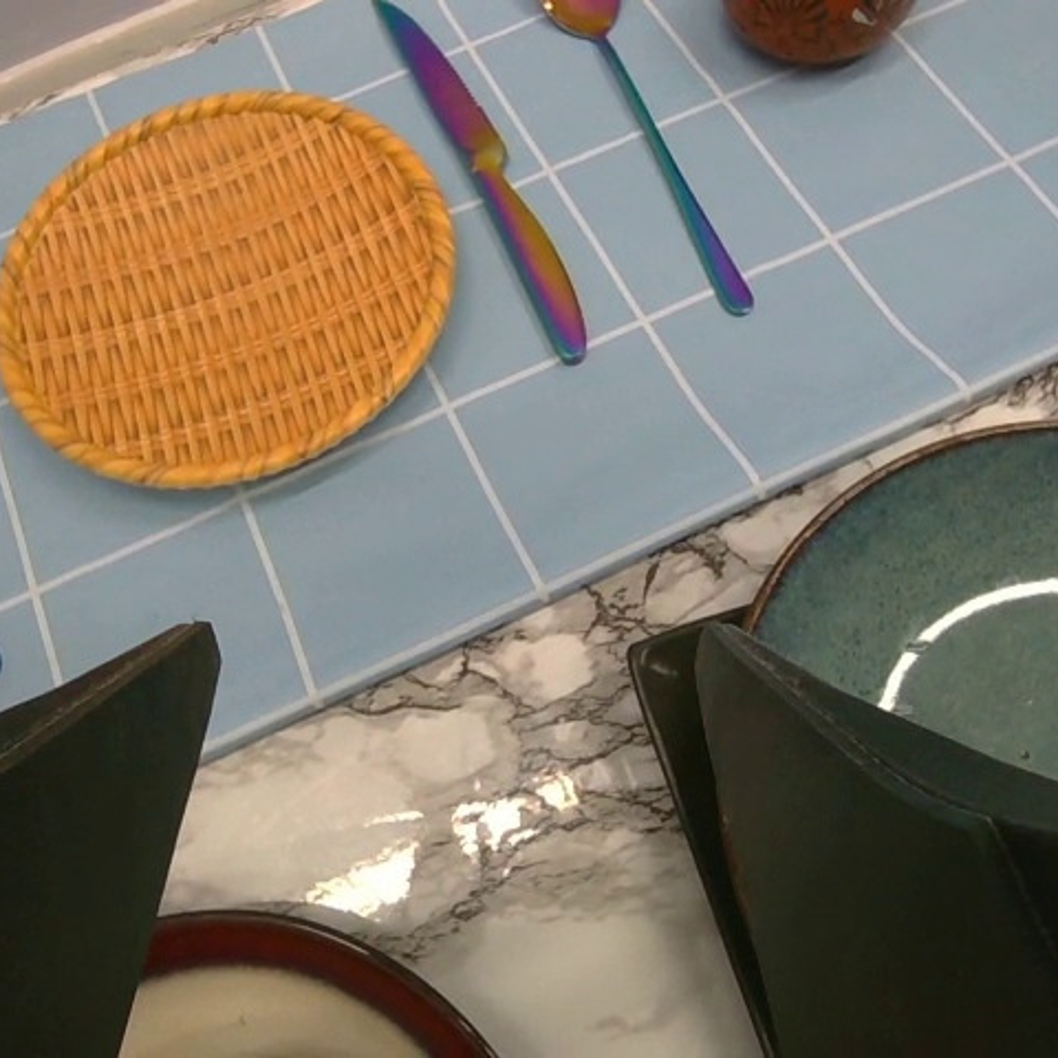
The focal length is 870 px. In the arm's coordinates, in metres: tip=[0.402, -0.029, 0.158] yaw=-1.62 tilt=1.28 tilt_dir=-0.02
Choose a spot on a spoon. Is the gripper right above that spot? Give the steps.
Spoon: pixel (728, 281)
Spot straight below the gripper: (514, 769)
Gap right in the image ≈ 0.085 m
Gap up in the image ≈ 0.179 m
Image right, in the arm's axes = (cos(yaw), sin(yaw)) = (cos(-1.62), sin(-1.62)) = (-0.049, -0.999)
Image up, in the arm's axes = (-sin(yaw), cos(yaw)) = (0.999, -0.049)
Move = gap right × image right + gap up × image up = 0.085 × (-0.049, -0.999) + 0.179 × (0.999, -0.049) = (0.175, -0.094) m
Goal = tip + move = (0.402, -0.029) + (0.175, -0.094) = (0.577, -0.123) m
Length of the move = √(0.175² + (-0.094)²) = 0.199 m
Lined up (within 0.02 m)? 0.199 ≥ 0.02, so no
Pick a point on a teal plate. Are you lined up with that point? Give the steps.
Teal plate: pixel (992, 589)
Spot straight below the gripper: (514, 769)
Gap right in the image ≈ 0.146 m
Gap up in the image ≈ 0.045 m
Image right, in the arm's axes = (cos(yaw), sin(yaw)) = (cos(-1.62), sin(-1.62)) = (-0.049, -0.999)
Image up, in the arm's axes = (-sin(yaw), cos(yaw)) = (0.999, -0.049)
Move = gap right × image right + gap up × image up = 0.146 × (-0.049, -0.999) + 0.045 × (0.999, -0.049) = (0.038, -0.148) m
Goal = tip + move = (0.402, -0.029) + (0.038, -0.148) = (0.440, -0.177) m
Length of the move = √(0.038² + (-0.148)²) = 0.153 m
Lined up (within 0.02 m)? 0.153 ≥ 0.02, so no
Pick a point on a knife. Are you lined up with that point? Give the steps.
Knife: pixel (452, 104)
Spot straight below the gripper: (514, 769)
Gap right in the image ≈ -0.022 m
Gap up in the image ≈ 0.275 m
Image right, in the arm's axes = (cos(yaw), sin(yaw)) = (cos(-1.62), sin(-1.62)) = (-0.049, -0.999)
Image up, in the arm's axes = (-sin(yaw), cos(yaw)) = (0.999, -0.049)
Move = gap right × image right + gap up × image up = -0.022 × (-0.049, -0.999) + 0.275 × (0.999, -0.049) = (0.276, 0.009) m
Goal = tip + move = (0.402, -0.029) + (0.276, 0.009) = (0.678, -0.020) m
Length of the move = √(0.276² + 0.009²) = 0.276 m
Lined up (within 0.02 m)? 0.276 ≥ 0.02, so no
